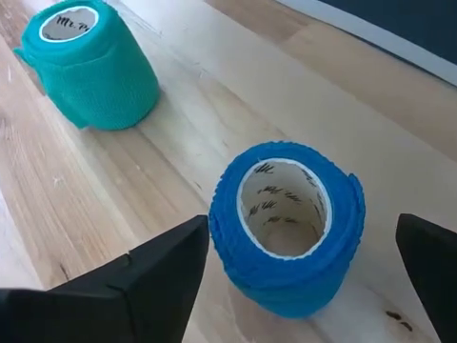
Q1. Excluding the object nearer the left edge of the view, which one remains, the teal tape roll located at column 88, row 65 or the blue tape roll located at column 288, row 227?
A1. The blue tape roll

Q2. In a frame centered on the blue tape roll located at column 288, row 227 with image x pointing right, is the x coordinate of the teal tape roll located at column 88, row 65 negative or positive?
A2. Negative

